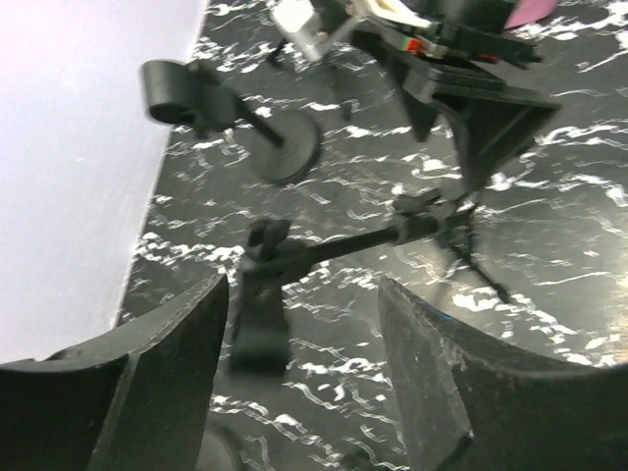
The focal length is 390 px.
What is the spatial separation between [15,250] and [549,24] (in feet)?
2.295

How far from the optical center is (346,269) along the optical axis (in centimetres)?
46.7

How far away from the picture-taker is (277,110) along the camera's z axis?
568 millimetres

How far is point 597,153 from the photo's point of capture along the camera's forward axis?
377 mm

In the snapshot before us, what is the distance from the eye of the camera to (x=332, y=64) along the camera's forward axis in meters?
0.541

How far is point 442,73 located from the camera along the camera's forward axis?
189mm

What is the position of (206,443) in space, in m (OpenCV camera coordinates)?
(-0.127, 0.259, 0.483)

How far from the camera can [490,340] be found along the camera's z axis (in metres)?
0.088

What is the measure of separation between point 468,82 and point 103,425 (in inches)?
8.31

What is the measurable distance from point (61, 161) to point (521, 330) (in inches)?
23.69

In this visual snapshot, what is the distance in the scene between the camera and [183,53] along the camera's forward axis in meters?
0.669

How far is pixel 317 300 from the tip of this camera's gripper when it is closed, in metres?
0.332

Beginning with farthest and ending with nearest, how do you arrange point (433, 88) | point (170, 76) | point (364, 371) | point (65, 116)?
point (65, 116)
point (364, 371)
point (170, 76)
point (433, 88)

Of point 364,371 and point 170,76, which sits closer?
point 170,76

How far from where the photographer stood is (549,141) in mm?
398

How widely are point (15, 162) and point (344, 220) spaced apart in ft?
1.382

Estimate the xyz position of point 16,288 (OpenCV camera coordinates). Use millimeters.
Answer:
(-382, 66, 499)

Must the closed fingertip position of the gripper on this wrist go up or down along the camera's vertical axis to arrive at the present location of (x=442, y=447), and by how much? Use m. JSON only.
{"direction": "down", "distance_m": 0.027}

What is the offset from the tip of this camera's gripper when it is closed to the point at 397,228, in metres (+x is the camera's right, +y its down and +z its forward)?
(0.070, -0.026, 0.137)

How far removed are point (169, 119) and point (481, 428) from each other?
0.355 m

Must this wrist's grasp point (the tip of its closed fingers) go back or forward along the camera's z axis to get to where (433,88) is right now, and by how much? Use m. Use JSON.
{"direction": "forward", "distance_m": 0.045}

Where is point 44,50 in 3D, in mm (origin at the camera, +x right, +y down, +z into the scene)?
(-337, -242, 488)

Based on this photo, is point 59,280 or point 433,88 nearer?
point 433,88

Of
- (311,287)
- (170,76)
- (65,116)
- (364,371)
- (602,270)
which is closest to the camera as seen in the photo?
(170,76)

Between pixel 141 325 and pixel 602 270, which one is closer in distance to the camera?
pixel 141 325

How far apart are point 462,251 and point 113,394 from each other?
403mm

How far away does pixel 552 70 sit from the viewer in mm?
411
